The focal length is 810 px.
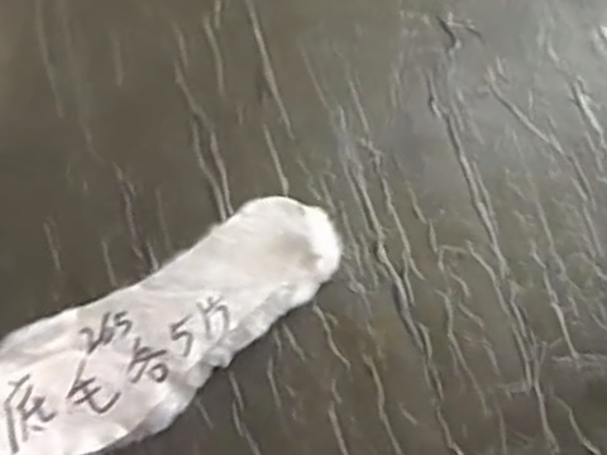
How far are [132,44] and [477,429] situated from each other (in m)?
0.40

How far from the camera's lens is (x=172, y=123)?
2.124 feet

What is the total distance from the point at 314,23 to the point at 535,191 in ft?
0.72

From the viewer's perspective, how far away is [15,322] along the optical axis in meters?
0.62

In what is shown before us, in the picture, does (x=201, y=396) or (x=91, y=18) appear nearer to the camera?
(x=201, y=396)

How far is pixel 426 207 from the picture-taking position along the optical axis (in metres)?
0.60

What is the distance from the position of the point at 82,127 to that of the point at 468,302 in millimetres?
320

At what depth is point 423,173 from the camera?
0.61 meters

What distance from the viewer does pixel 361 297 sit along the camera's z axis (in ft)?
1.95

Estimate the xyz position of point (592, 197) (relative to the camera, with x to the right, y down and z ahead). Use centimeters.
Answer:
(21.8, -2.3, 58.7)

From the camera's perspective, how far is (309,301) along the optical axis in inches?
23.41

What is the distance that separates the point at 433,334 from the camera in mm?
583

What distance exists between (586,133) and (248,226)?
26.4cm

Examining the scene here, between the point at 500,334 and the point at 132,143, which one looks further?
the point at 132,143

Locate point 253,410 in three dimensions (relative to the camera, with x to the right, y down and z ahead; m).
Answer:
(-0.033, 0.129, 0.592)

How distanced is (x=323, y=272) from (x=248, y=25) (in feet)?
0.69

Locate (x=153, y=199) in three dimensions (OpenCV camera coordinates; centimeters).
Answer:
(-10.8, -2.1, 63.6)

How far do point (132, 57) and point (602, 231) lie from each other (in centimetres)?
38.7

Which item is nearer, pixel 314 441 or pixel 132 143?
pixel 314 441

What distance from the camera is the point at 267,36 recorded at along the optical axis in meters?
0.65

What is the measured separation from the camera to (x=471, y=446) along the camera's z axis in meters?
0.56
